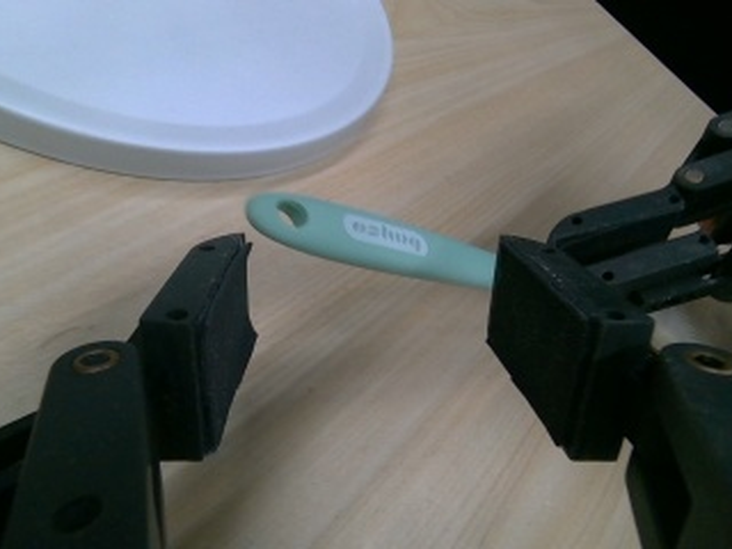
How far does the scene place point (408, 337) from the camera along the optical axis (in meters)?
0.154

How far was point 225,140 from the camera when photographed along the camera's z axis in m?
0.145

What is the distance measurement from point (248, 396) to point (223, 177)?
68 millimetres

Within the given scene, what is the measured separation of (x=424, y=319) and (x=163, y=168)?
91mm

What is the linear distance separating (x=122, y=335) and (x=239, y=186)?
6.0cm

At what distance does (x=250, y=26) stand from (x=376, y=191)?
0.077 m

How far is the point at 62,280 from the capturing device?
4.48 inches

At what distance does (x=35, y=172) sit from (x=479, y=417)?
0.142 meters

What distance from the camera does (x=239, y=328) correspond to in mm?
90

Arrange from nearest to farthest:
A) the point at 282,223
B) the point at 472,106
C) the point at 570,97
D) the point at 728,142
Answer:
the point at 282,223 < the point at 728,142 < the point at 472,106 < the point at 570,97

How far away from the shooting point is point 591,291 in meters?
0.080

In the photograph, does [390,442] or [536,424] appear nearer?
[390,442]

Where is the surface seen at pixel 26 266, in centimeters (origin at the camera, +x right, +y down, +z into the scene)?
(-8.0, -0.2, 11.1)

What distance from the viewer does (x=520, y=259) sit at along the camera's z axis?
0.297 feet

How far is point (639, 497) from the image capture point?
0.071 metres

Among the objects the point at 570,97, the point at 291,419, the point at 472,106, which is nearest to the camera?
the point at 291,419

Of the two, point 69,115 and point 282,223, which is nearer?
point 282,223

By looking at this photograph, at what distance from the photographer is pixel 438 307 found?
16.7 centimetres

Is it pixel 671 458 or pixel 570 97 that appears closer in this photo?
pixel 671 458

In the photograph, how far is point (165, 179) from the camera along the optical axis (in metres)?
0.142

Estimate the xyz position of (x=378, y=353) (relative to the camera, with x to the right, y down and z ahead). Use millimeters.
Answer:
(3, 23, 146)

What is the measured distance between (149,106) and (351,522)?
125mm

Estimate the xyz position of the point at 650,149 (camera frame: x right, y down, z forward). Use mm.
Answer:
(182, -80, 327)
